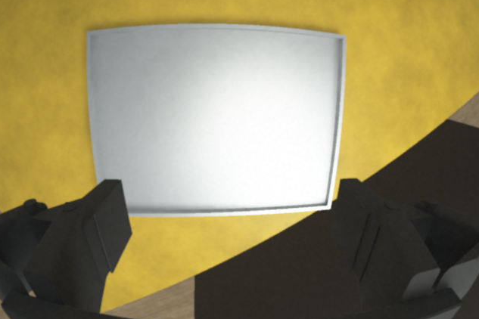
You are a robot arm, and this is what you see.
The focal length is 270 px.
Tool tip moves 400 mm along its heading. Still short of the spot at pixel x=299, y=197 afterwards?
(1) Yes
(2) No
=> (2)
Tool tip moves 490 mm along its heading. Still short of the tray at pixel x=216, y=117 afterwards?
(1) No
(2) Yes
=> (1)
Tool tip moves 500 mm along its heading. Still short of the spot at pixel x=312, y=188 afterwards?
(1) No
(2) Yes
=> (1)
